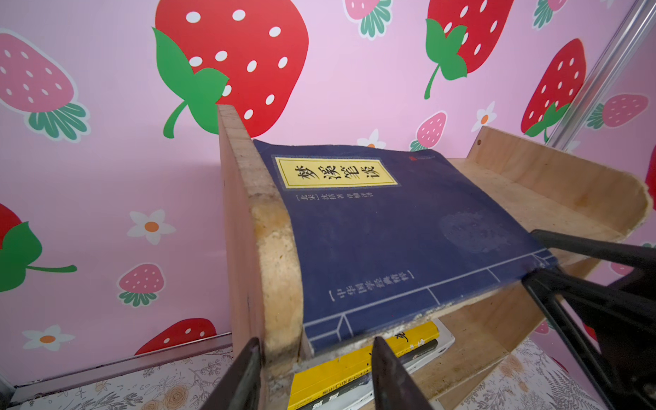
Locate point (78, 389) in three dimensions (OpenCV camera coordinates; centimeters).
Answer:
(-44.7, 30.7, 39.0)

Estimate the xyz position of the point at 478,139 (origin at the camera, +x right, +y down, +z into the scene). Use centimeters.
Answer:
(23.9, -9.8, 39.4)

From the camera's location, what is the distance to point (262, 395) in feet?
0.350

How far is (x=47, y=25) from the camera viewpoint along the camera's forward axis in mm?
227

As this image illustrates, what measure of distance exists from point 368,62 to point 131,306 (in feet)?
1.857

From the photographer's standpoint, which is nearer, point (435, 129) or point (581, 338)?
point (581, 338)

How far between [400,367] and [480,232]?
130 mm

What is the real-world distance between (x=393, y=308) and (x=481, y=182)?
0.948 feet

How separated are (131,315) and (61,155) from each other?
0.292 m

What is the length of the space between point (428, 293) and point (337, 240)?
5.2 cm

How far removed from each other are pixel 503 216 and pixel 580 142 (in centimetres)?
66.7

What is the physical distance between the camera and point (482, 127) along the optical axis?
388 millimetres

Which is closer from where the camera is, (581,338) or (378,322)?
(378,322)

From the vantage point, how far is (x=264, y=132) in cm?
36.3

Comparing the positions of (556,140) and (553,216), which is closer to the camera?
(553,216)

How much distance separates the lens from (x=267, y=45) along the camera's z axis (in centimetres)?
31.1

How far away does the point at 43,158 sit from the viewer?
27.1 cm

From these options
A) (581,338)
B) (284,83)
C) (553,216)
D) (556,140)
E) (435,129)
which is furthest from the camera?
(556,140)

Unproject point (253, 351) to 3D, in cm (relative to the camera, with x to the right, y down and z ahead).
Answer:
(-2.6, 4.8, 8.0)

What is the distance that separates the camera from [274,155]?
174 millimetres

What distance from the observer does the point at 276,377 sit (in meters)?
0.097

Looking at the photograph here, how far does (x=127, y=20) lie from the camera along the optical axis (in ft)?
0.817

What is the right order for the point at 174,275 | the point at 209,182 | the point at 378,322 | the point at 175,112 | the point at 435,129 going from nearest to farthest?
1. the point at 378,322
2. the point at 175,112
3. the point at 209,182
4. the point at 174,275
5. the point at 435,129
